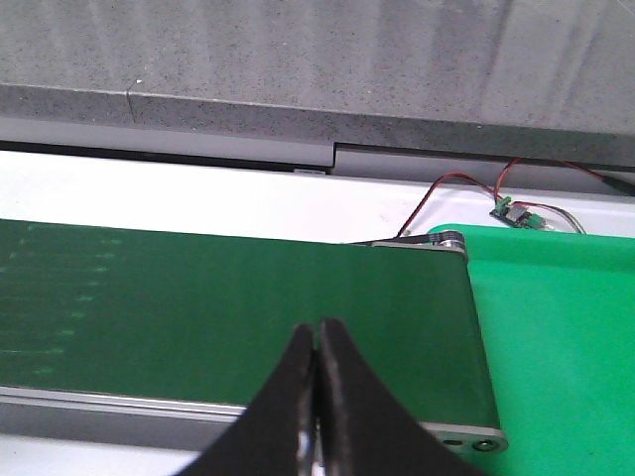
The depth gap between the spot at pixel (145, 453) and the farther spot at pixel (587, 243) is 5.0 in.
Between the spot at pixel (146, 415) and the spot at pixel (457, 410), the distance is 7.6 in.
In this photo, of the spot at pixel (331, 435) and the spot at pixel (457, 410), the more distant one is the spot at pixel (457, 410).
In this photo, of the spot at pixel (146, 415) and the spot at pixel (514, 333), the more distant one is the spot at pixel (514, 333).
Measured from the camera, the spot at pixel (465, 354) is 13.1 in away.
